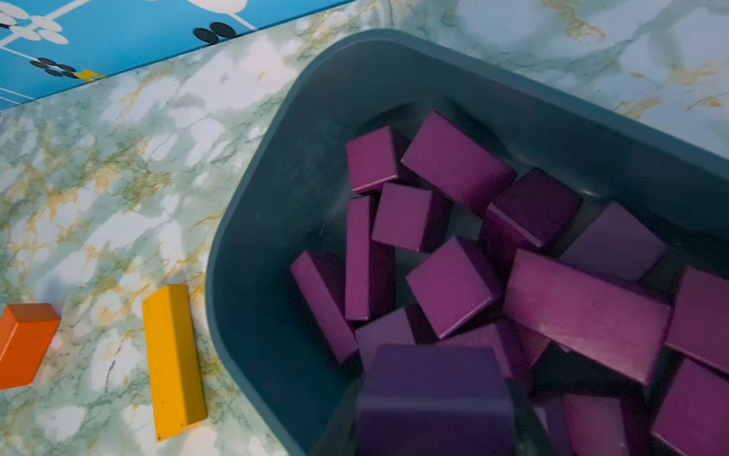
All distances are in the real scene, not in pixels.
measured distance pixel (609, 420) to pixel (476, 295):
65 mm
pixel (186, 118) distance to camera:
344 mm
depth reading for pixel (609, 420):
143 mm
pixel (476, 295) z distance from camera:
156 mm
